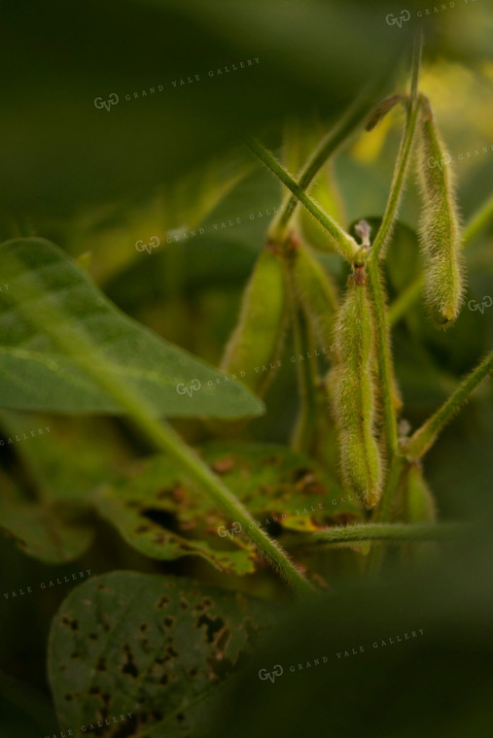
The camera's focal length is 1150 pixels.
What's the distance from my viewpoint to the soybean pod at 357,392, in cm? 22.7 centimeters.
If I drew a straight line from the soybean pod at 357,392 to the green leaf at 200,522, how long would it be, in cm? 6.3 centimeters.
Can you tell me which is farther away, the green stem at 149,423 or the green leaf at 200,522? The green leaf.
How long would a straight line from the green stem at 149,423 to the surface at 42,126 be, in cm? 7.3 centimeters.
